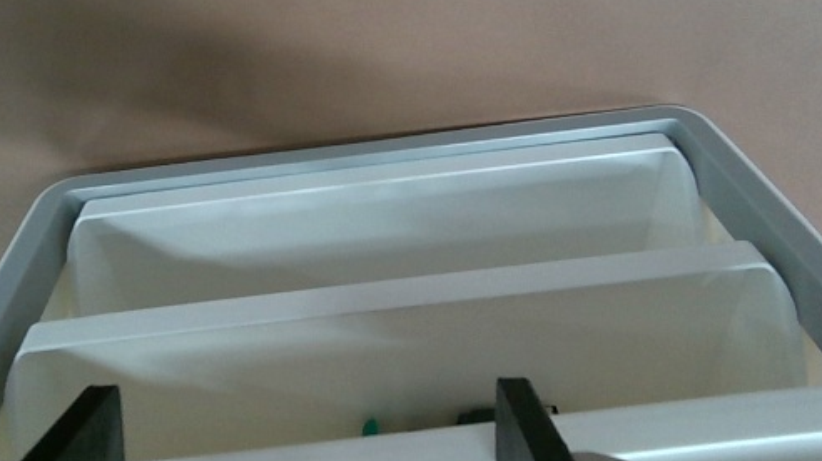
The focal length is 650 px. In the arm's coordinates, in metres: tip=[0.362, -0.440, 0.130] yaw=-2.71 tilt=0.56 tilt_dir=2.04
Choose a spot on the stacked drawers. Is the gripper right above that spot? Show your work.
Stacked drawers: pixel (398, 321)
Going straight down, the gripper lands at: (315, 104)
Offset right in the picture ≈ 0.026 m
Offset up in the picture ≈ -0.026 m
Picture right, in the arm's axes = (cos(yaw), sin(yaw)) = (cos(-2.71), sin(-2.71)) = (-0.908, -0.418)
Picture up, in the arm's axes = (-sin(yaw), cos(yaw)) = (0.418, -0.908)
Move = offset right × picture right + offset up × picture up = 0.026 × (-0.908, -0.418) + (-0.026) × (0.418, -0.908) = (-0.034, 0.013) m
Target = tip + move = (0.362, -0.440) + (-0.034, 0.013) = (0.328, -0.427) m
Length of the move = √((-0.034)² + 0.013²) = 0.036 m
Lined up (within 0.02 m)? 0.036 ≥ 0.02, so no
